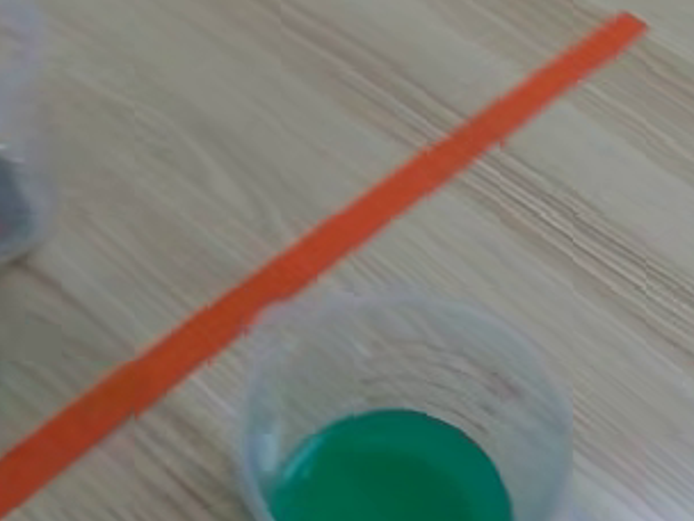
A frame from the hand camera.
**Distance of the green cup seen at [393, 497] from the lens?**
30 cm

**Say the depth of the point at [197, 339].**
36 cm

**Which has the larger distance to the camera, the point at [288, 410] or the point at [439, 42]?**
The point at [439, 42]

